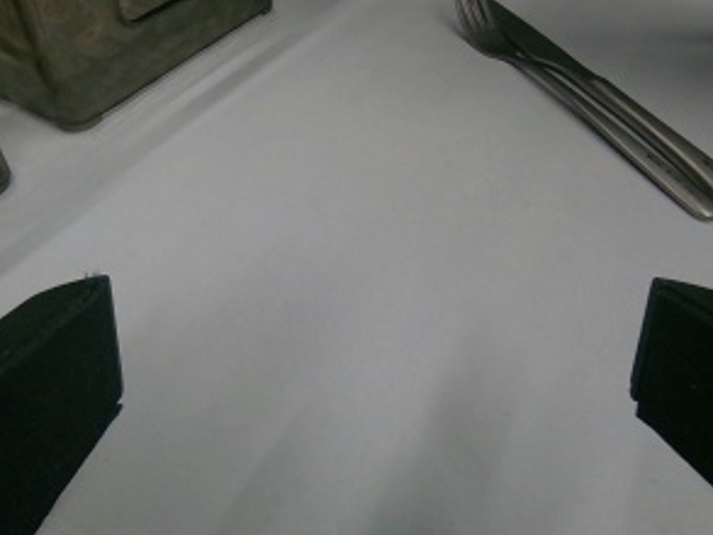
Need depth of point x=312, y=132 from the camera. Report lengths in cm. Answer: 22.8 cm
Which is nearer to the camera, would you say: point x=604, y=69 or point x=120, y=446? Answer: Point x=120, y=446
Camera-to-point x=580, y=147 range in cm? Answer: 24.2 cm
Let me check the distance from point x=558, y=271 to point x=312, y=132. Report lengths in cm. Answer: 11.5 cm
Let me know the depth of point x=375, y=509. Report lengths in cm. Answer: 13.3 cm
Who's farther from the camera here, point x=558, y=271 or point x=278, y=98? Answer: Point x=278, y=98
Report the point-to-point distance between point x=604, y=69 and point x=580, y=147. Report lengths in cm. Answer: 8.0 cm
